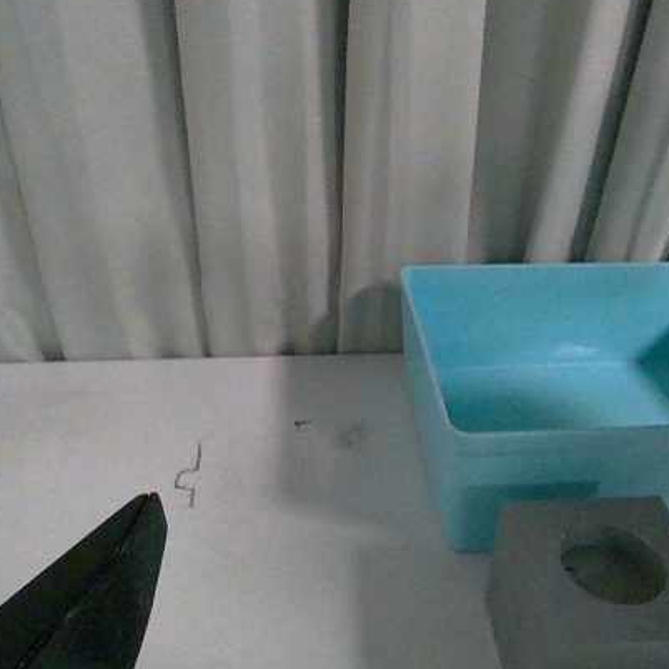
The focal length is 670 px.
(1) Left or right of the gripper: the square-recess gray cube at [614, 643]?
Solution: right
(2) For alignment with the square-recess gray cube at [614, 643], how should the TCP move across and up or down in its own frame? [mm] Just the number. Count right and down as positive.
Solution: [100, 176]
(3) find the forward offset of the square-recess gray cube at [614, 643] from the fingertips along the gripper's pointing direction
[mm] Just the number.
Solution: 106
